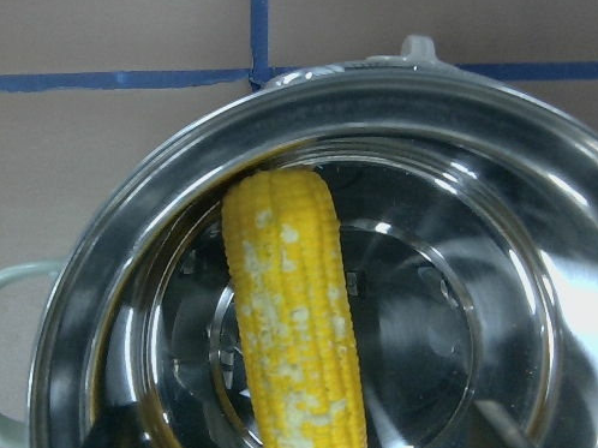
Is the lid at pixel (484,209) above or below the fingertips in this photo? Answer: Above.
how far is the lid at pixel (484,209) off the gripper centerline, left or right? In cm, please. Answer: Right 9.3 centimetres.
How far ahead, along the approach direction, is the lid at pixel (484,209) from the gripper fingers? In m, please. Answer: 0.096 metres.
